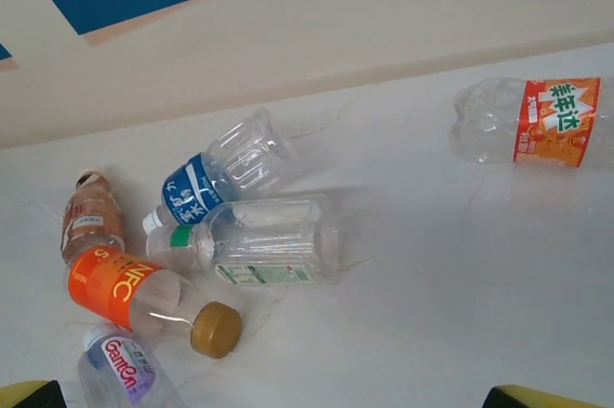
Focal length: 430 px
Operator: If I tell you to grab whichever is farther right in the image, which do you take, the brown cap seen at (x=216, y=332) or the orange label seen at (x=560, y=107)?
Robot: the orange label
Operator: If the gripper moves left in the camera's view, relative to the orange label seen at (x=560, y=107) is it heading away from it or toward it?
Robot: away from it
